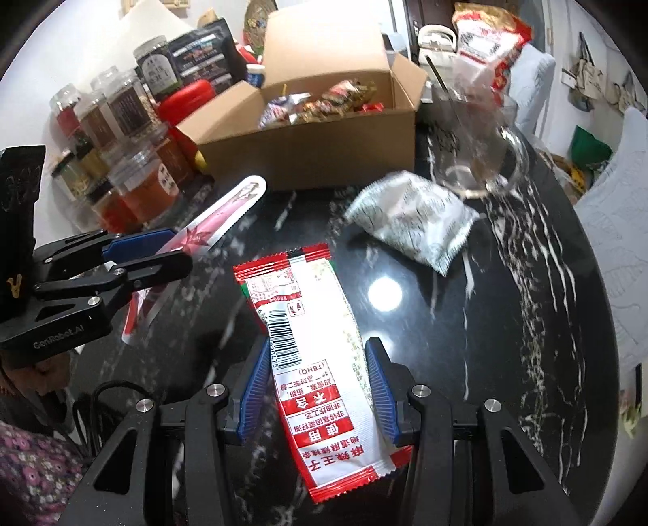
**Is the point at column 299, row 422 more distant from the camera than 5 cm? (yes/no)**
yes

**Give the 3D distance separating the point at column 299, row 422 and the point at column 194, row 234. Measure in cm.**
Close to 13.4 cm.

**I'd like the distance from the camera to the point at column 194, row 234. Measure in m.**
The depth is 0.154 m.

